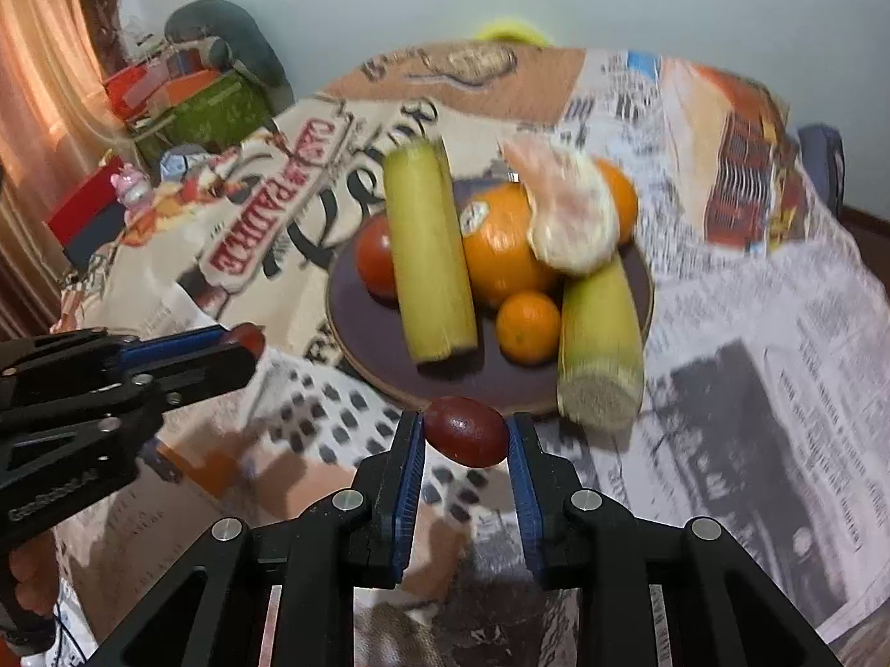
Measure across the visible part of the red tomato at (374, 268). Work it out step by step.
True size: about 4.5 cm
Opposite edges: (369, 220), (378, 297)
Apparent size = sqrt((378 - 369)^2 + (297 - 220)^2) = 78 px
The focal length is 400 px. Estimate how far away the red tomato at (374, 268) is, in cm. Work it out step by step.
Distance from the camera = focal length * true size / apparent size = 400 * 4.5 / 78 = 23.1 cm
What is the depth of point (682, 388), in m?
0.18
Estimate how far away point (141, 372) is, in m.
0.10
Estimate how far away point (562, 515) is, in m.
0.08
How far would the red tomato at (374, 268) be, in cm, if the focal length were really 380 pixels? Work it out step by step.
Distance from the camera = focal length * true size / apparent size = 380 * 4.5 / 78 = 21.9 cm
